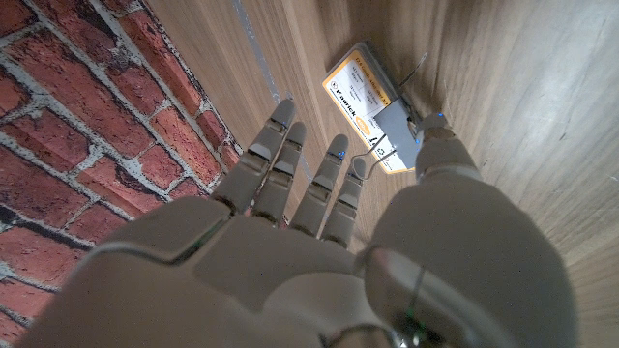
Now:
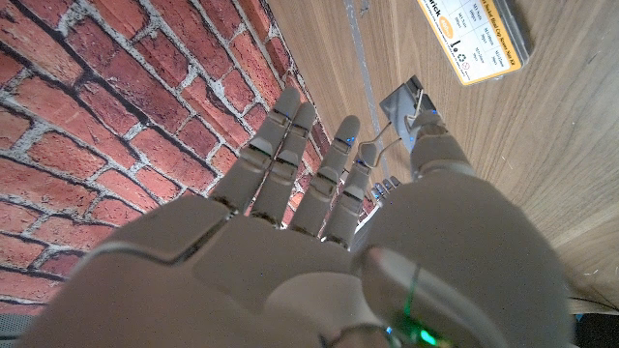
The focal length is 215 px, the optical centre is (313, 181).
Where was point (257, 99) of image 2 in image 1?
[187, 173]
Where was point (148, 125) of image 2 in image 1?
[15, 223]
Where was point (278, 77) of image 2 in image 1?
[211, 149]
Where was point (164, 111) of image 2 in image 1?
[46, 202]
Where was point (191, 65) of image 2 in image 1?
[93, 145]
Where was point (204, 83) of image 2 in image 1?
[113, 163]
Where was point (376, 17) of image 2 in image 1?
[301, 107]
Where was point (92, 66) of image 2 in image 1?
out of view
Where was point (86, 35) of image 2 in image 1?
out of view
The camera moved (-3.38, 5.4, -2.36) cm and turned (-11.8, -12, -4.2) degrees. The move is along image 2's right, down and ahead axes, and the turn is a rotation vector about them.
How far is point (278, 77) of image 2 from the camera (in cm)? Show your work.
Same point in image 1: (211, 149)
Lens distortion: small, but non-square pixels can throw off triangulation
Depth by eye: about 56.5 cm
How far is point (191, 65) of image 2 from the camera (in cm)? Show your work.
Same point in image 1: (93, 145)
Lens distortion: small, but non-square pixels can throw off triangulation
Depth by eye: about 42.4 cm
